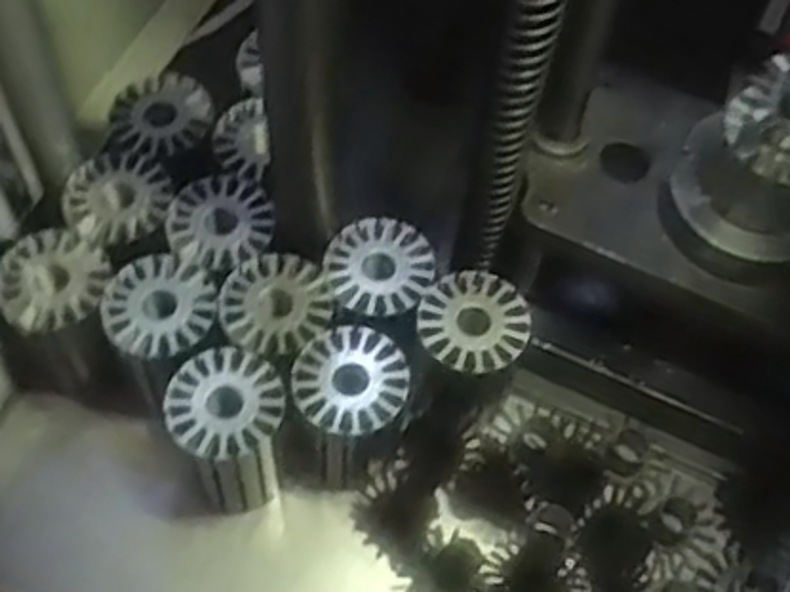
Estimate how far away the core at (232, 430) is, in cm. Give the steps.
Edges: (224, 346), (224, 512)
True size ~ 8.0 cm
Apparent size = 512 - 346 = 166 px
Focal length ~ 1120 px
Depth = focal length * true size / apparent size = 1120 * 8.0 / 166 = 54.0 cm
